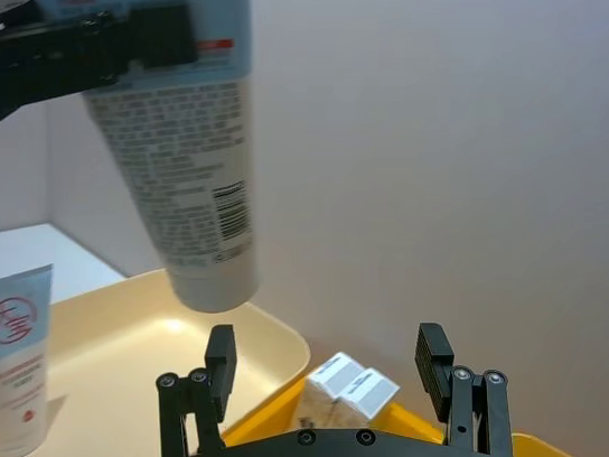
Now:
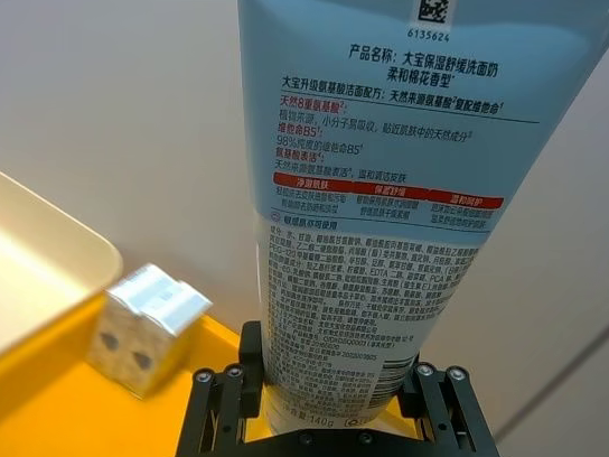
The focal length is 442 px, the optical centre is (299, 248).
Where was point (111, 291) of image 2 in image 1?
[309, 376]
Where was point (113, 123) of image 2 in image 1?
[302, 228]
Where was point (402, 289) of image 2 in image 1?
moved
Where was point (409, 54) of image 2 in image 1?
moved
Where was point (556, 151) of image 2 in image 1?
out of view
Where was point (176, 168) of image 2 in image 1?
[359, 261]
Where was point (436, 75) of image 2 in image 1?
moved
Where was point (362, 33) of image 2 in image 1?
out of view
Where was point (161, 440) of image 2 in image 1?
out of view
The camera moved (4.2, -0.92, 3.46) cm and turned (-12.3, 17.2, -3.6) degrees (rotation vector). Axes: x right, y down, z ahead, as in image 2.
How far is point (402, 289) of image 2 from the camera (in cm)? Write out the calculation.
Match in image 1: it moved, so can't triangulate
Depth ~ 11.4 cm
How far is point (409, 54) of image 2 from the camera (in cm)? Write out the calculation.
Match in image 1: it moved, so can't triangulate
Depth ~ 8.0 cm
